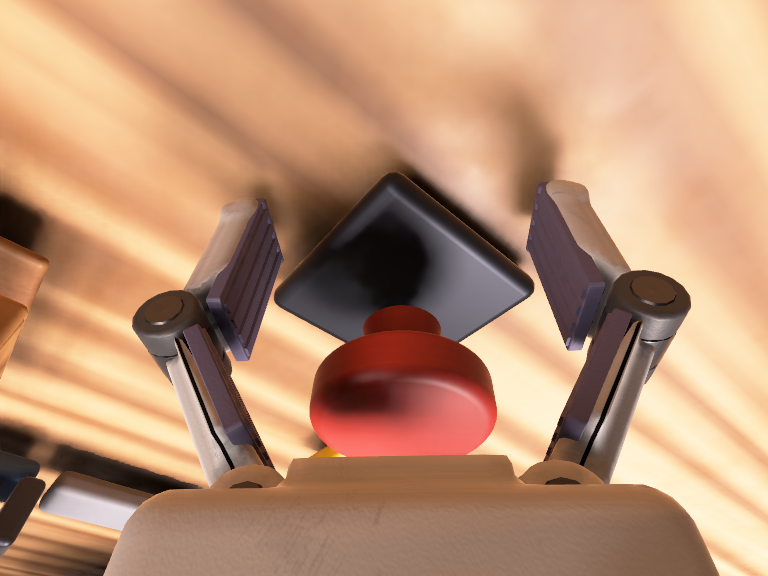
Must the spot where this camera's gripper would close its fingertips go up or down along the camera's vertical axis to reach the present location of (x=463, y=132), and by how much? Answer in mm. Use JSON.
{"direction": "up", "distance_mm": 29}

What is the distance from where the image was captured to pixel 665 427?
0.240 meters

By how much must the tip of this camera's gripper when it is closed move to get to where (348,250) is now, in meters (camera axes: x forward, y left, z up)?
(0.007, 0.017, -0.004)

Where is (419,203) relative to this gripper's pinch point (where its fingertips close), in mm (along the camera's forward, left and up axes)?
(-4, -5, 9)

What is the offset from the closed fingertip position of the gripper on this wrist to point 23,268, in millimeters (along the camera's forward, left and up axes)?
(10, 123, -10)

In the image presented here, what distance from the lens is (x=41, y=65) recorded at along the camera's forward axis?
12.0cm

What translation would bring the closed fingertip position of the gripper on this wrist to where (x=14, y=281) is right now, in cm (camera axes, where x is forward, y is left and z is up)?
(1.4, 13.0, -1.4)

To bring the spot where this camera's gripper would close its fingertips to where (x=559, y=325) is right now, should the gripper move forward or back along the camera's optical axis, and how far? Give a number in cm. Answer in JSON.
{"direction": "back", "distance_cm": 1.9}

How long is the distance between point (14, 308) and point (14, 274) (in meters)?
0.027

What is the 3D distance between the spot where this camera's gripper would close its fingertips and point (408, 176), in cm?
2.0

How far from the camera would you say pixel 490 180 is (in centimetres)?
14.1

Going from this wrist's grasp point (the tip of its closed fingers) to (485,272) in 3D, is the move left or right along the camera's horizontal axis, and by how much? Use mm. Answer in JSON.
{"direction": "right", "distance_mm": 29}

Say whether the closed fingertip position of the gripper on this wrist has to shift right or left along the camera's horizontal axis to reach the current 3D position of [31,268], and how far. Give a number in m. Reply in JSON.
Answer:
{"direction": "left", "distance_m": 0.121}

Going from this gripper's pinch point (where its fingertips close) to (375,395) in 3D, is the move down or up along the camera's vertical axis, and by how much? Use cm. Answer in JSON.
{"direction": "down", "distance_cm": 4.3}

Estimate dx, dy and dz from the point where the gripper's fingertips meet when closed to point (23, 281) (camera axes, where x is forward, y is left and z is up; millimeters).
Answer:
(14, 127, -14)

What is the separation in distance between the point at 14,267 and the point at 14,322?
0.097ft

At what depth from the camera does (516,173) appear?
0.139m

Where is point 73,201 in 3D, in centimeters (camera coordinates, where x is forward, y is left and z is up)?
(15.0, 10.5, 2.9)

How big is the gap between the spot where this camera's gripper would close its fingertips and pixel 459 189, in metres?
0.026
